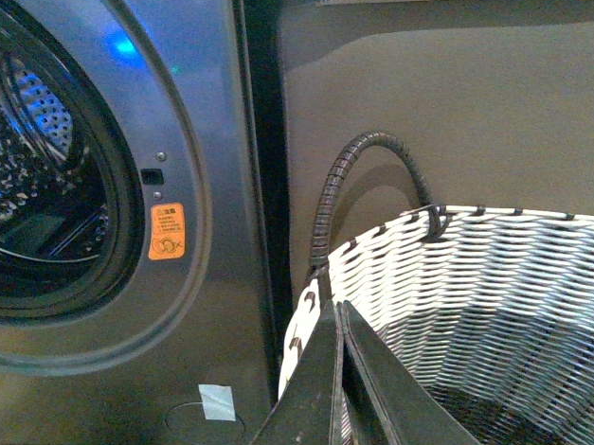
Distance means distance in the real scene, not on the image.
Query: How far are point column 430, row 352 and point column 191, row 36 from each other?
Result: around 0.390 m
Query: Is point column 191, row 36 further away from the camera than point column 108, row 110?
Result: no
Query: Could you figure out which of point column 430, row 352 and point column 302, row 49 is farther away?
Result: point column 430, row 352
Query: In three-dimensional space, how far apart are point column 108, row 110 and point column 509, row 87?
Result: around 0.320 m
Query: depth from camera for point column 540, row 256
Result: around 0.350 m
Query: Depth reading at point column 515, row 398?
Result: around 0.432 m
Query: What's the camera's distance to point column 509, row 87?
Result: around 0.290 m
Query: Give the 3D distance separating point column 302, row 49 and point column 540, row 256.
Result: around 0.284 m
